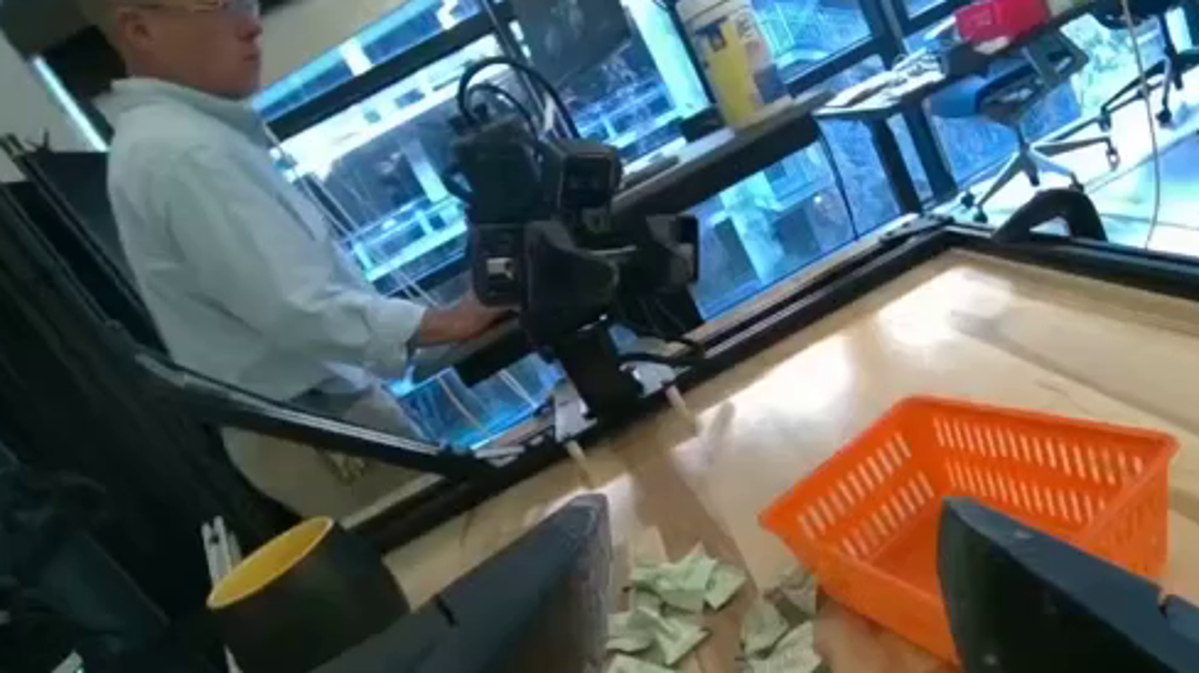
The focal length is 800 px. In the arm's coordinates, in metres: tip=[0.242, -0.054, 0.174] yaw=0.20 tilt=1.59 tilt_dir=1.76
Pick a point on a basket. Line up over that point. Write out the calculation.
Basket: pixel (1065, 472)
Where the gripper would land: below the image
Gap right in the image ≈ 0.089 m
Gap up in the image ≈ 0.221 m
Image right, in the arm's axes = (cos(yaw), sin(yaw)) = (cos(0.20), sin(0.20)) = (0.980, 0.199)
Image up, in the arm's axes = (-sin(yaw), cos(yaw)) = (-0.199, 0.980)
Move = gap right × image right + gap up × image up = 0.089 × (0.980, 0.199) + 0.221 × (-0.199, 0.980) = (0.043, 0.234) m
New position = tip + move = (0.242, -0.054) + (0.043, 0.234) = (0.285, 0.180) m
Distance to move = √(0.043² + 0.234²) = 0.238 m
Lined up already (within 0.02 m)? 0.238 ≥ 0.02, so no
